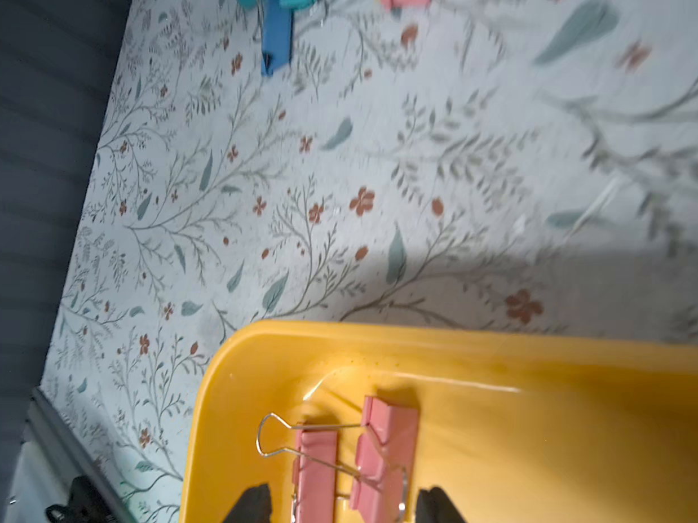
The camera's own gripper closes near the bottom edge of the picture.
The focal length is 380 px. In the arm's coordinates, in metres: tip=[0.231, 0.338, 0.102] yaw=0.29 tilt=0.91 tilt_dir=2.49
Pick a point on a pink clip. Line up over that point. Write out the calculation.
Pink clip: pixel (383, 451)
Where the gripper would land: (472, 457)
Error right in the picture ~ -0.033 m
Error up in the picture ~ 0.002 m
Picture right, in the arm's axes = (cos(yaw), sin(yaw)) = (cos(0.29), sin(0.29)) = (0.958, 0.286)
Picture up, in the arm's axes = (-sin(yaw), cos(yaw)) = (-0.286, 0.958)
Move = error right * picture right + error up * picture up = -0.033 * (0.958, 0.286) + 0.002 * (-0.286, 0.958) = (-0.032, -0.008) m
Target = tip + move = (0.231, 0.338) + (-0.032, -0.008) = (0.199, 0.330) m
Distance to move = sqrt((-0.032)**2 + (-0.008)**2) = 0.033 m
Lined up before the move (within 0.02 m)? 0.033 >= 0.02, so no
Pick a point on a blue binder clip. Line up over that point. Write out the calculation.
Blue binder clip: pixel (274, 17)
Where the gripper would land: (472, 457)
Error right in the picture ~ -0.120 m
Error up in the picture ~ 0.274 m
Picture right, in the arm's axes = (cos(yaw), sin(yaw)) = (cos(0.29), sin(0.29)) = (0.958, 0.286)
Picture up, in the arm's axes = (-sin(yaw), cos(yaw)) = (-0.286, 0.958)
Move = error right * picture right + error up * picture up = -0.120 * (0.958, 0.286) + 0.274 * (-0.286, 0.958) = (-0.193, 0.228) m
Target = tip + move = (0.231, 0.338) + (-0.193, 0.228) = (0.038, 0.566) m
Distance to move = sqrt((-0.193)**2 + 0.228**2) = 0.299 m
Lined up before the move (within 0.02 m)? 0.299 >= 0.02, so no
